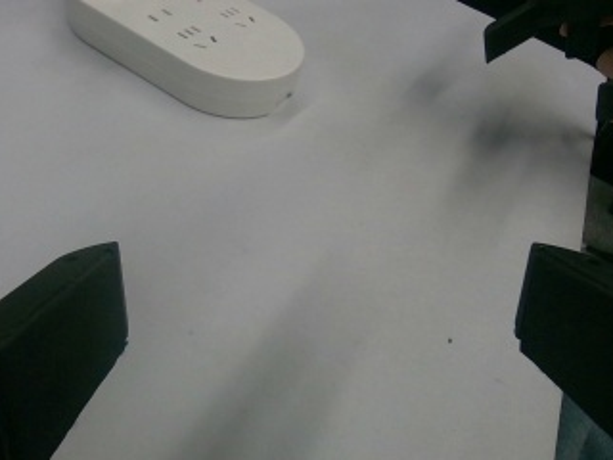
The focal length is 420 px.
(1) Estimate the true distance between point x=219, y=416 and point x=412, y=110.
A: 17 in
B: 11 in
Solution: B
(2) Distance of point x=412, y=110 from the lens?
A: 19 in
B: 13 in
Solution: B
(3) Camera-wise, point x=539, y=66 or point x=539, y=255, which is closer?
A: point x=539, y=66
B: point x=539, y=255
Solution: B
(4) For this image, determine the depth of point x=265, y=117.
A: 11 in
B: 4 in
C: 7 in
D: 19 in
Solution: A
(5) Guess how far point x=495, y=35 is from the lens.
A: 11 in
B: 6 in
C: 4 in
Solution: A
(6) Who's farther from the camera here, point x=219, y=416 or point x=46, y=22?
A: point x=219, y=416
B: point x=46, y=22
Solution: B
